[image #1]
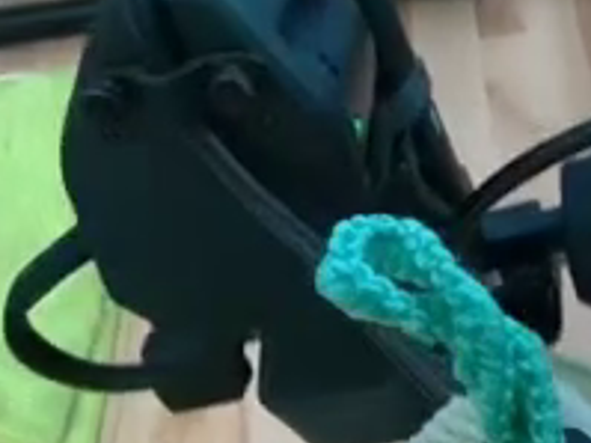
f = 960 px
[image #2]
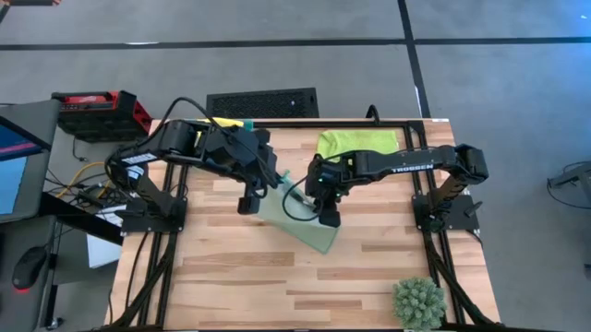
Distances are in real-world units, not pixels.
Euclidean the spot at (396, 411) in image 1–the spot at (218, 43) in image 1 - 116 millimetres.
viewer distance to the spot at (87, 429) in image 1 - 555 millimetres.
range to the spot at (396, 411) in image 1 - 255 millimetres.
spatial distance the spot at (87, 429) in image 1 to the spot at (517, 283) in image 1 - 335 millimetres.
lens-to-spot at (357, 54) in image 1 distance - 224 millimetres.
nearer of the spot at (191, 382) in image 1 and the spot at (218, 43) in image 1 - The spot at (218, 43) in image 1.
